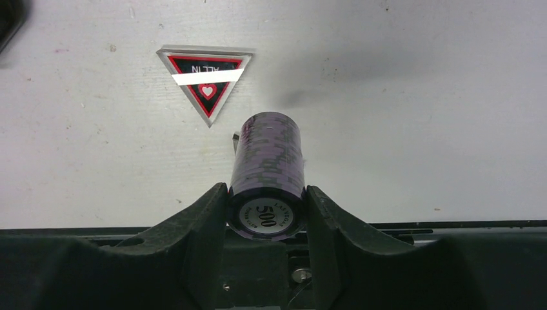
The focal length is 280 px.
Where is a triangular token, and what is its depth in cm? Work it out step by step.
Pixel: (206, 68)
Opposite edges: (162, 48), (231, 89)
Apparent span = sqrt((231 - 162)**2 + (89 - 48)**2) = 80 px
True span ~ 6.0 cm
Distance from the camera = focal length * true span / apparent span = 280 * 6.0 / 80 = 21.0 cm
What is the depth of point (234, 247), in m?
0.34
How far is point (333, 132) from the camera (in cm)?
24.6
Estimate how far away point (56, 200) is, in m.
0.30
